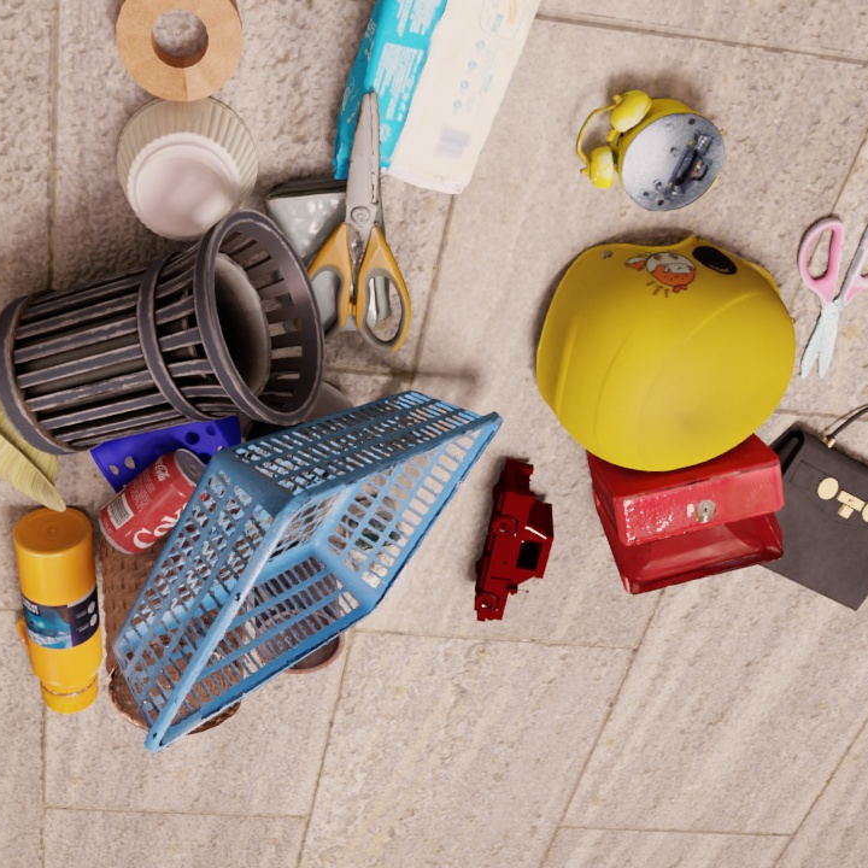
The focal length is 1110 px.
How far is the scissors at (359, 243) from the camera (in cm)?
88.0
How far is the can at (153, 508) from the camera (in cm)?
96.2
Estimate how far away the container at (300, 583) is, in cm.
92.1
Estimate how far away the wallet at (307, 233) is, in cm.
93.5
